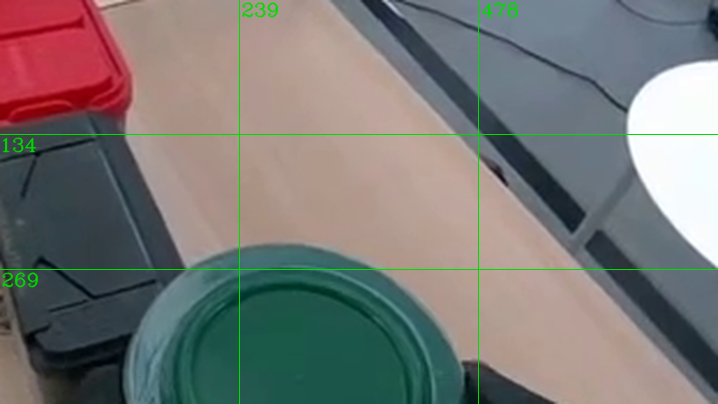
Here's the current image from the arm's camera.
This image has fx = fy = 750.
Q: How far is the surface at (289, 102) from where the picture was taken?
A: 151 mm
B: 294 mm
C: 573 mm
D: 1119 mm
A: B: 294 mm
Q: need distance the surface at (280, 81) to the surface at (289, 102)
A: 12 mm
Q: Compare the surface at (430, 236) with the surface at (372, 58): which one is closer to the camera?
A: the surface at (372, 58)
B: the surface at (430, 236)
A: B: the surface at (430, 236)
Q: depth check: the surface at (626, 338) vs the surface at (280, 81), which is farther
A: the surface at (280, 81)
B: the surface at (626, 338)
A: A: the surface at (280, 81)
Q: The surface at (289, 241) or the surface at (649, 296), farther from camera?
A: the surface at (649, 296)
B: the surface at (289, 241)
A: A: the surface at (649, 296)
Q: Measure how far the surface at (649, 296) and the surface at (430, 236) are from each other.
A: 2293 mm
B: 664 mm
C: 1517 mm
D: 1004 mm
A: C: 1517 mm
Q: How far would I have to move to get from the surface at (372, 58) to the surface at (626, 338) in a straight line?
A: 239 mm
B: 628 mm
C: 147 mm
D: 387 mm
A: C: 147 mm
